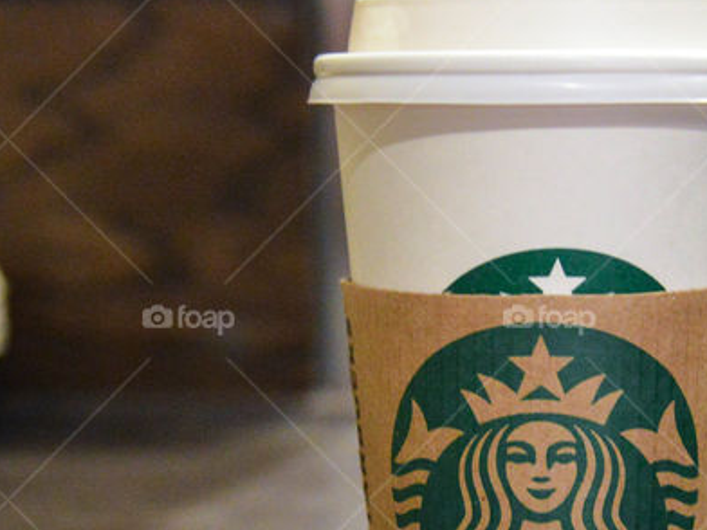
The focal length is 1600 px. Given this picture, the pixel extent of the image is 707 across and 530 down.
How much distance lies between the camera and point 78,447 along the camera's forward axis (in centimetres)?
155

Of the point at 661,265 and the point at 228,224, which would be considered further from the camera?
the point at 228,224

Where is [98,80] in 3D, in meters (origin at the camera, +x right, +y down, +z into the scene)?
(-0.27, -0.19, 1.74)

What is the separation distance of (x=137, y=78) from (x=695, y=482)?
1097 millimetres

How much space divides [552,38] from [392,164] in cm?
10

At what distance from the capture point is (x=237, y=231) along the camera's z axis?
174 centimetres

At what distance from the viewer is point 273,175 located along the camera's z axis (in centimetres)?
174

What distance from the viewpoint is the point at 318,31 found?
174 cm

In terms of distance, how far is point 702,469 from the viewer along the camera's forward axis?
0.77m

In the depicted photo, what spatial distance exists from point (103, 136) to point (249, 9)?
21cm

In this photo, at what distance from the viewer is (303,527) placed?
1241mm

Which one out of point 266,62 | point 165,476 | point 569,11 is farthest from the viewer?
point 266,62

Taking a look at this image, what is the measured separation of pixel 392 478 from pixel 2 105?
1077 mm

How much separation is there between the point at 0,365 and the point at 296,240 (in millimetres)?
346

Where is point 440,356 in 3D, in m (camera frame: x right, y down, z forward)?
(0.04, 0.04, 0.75)

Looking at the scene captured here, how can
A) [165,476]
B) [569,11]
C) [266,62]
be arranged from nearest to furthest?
[569,11] → [165,476] → [266,62]

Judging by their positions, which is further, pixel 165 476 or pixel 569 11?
pixel 165 476

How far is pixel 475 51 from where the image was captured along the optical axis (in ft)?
2.39

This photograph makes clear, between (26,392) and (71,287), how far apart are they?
0.12m

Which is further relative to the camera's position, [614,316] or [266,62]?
[266,62]

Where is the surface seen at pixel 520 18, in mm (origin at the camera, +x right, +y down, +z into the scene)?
(76, -112, 733)

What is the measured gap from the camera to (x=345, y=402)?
1694 mm

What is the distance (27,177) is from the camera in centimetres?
176
